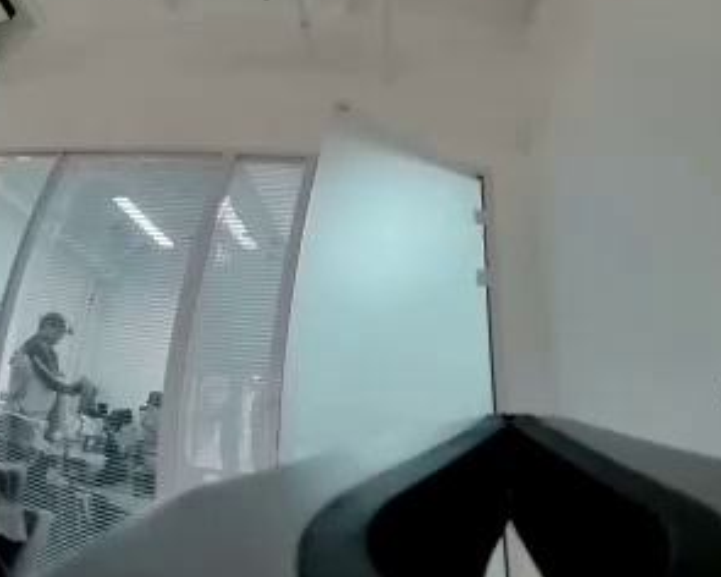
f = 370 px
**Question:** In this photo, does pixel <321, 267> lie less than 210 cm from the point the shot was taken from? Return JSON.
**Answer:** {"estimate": true}

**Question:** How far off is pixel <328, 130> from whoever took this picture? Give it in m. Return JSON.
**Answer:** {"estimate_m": 1.439}

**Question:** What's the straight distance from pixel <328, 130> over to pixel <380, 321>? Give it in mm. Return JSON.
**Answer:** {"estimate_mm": 764}

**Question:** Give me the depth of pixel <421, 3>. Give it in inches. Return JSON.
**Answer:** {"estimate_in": 88.4}

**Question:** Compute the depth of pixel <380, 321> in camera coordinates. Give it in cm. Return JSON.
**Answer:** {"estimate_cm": 139.6}

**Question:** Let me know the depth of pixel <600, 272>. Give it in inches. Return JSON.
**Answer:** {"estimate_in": 44.3}

